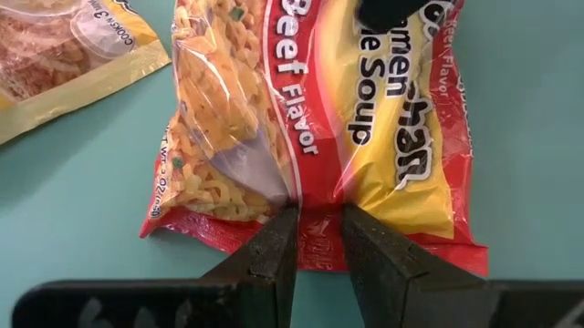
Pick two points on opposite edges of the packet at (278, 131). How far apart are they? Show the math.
True size: about 10.9 cm
Endpoints: (167, 128), (469, 137)
Apparent size = sqrt((469 - 167)^2 + (137 - 128)^2) = 302 px
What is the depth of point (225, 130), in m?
0.097
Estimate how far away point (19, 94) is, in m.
0.128
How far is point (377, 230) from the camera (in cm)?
8.4
